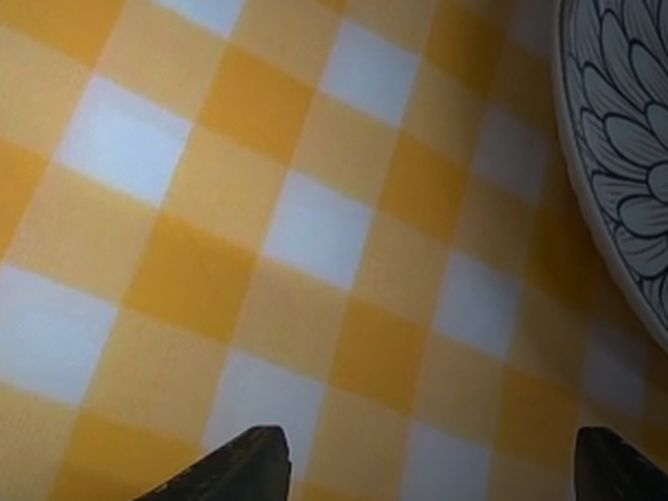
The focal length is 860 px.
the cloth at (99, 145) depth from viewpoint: 21cm
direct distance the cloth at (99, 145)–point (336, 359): 7cm
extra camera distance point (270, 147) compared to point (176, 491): 12cm
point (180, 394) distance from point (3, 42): 9cm
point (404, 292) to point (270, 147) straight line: 5cm
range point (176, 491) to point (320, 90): 15cm
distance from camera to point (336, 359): 21cm
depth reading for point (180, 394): 19cm
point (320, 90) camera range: 24cm
